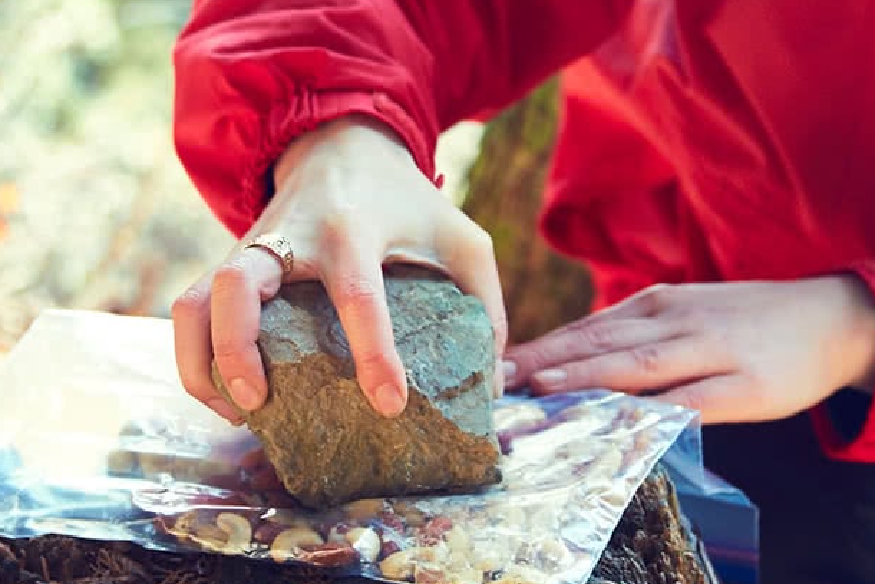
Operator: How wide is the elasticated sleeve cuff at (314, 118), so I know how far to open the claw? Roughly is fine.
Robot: 0.08 meters
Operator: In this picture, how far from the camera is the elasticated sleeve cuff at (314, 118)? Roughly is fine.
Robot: 0.87 meters
